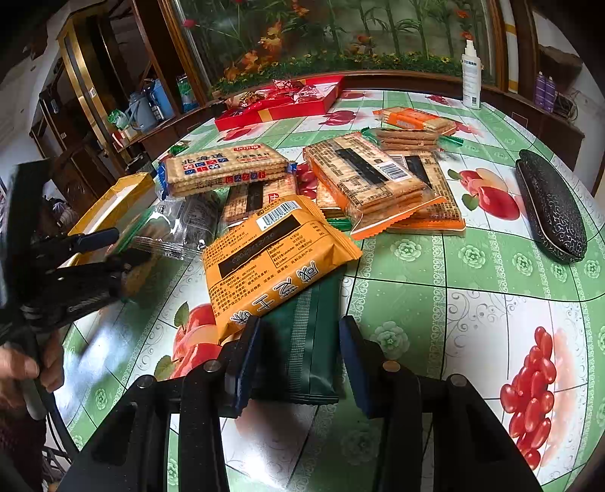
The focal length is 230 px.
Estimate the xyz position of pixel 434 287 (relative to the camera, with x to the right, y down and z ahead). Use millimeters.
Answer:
(85, 16, 128)

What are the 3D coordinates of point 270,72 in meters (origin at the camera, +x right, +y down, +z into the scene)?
(-0.164, -1.074, 0.992)

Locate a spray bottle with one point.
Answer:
[471,75]

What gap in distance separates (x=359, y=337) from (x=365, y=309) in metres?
0.036

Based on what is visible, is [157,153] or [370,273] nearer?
[370,273]

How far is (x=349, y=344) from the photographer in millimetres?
99

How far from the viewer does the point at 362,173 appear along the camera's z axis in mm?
149

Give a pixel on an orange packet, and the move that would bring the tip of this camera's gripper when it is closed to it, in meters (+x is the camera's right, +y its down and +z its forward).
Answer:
(272, 261), offset (-0.016, -0.036, 0.004)

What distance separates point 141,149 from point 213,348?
2.244 meters

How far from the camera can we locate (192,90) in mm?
1096

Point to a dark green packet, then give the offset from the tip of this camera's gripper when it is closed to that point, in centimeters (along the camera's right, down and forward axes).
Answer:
(298, 375), offset (-0.1, 2.1, -2.2)

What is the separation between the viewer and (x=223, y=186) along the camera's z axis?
0.174 m

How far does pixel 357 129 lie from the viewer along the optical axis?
297 mm

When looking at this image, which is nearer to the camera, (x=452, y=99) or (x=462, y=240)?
(x=462, y=240)

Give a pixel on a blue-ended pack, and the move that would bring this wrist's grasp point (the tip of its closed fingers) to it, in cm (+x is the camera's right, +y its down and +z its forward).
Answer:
(227,170), offset (-5.8, -10.9, 4.0)

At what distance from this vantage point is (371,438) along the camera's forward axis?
8.6cm

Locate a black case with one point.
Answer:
[552, 212]

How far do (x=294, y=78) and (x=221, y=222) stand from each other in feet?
4.093

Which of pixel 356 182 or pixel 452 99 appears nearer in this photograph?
pixel 356 182

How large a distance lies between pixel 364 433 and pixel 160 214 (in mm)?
218

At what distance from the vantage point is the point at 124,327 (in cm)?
16.4

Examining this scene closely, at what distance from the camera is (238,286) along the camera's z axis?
0.432 feet
